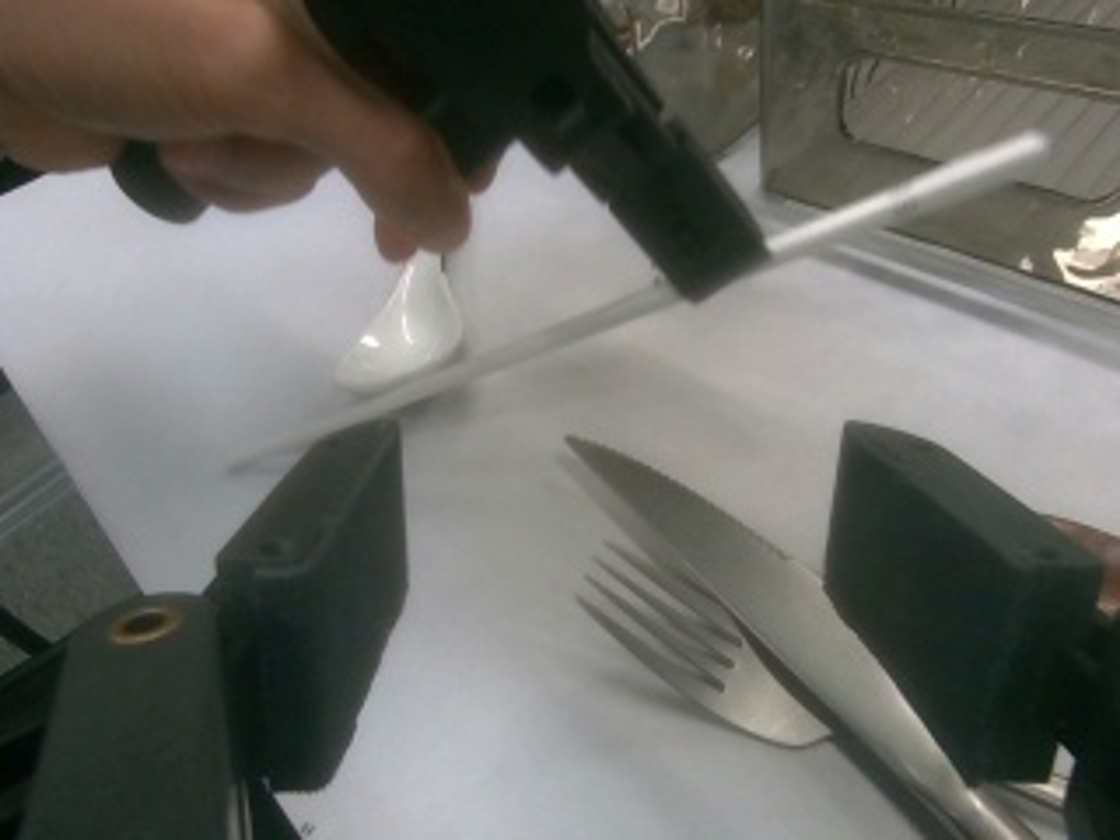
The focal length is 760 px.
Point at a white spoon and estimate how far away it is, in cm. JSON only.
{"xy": [407, 341], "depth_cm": 26.5}
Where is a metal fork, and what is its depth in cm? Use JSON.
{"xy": [705, 663], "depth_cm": 17.6}
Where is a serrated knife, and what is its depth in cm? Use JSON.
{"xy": [691, 533], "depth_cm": 19.4}
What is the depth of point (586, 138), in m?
0.144
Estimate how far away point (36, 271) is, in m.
0.355
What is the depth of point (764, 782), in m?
0.161
